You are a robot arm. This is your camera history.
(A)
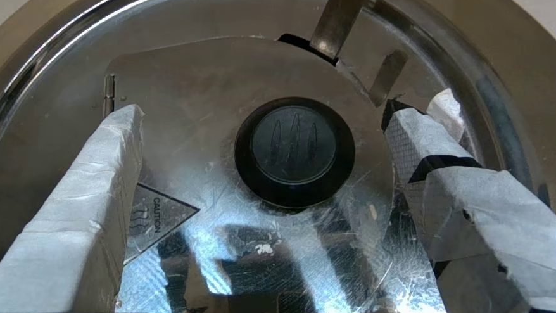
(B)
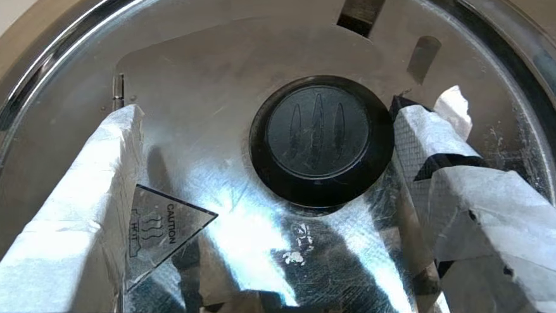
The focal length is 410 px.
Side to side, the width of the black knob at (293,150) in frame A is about 43 mm.
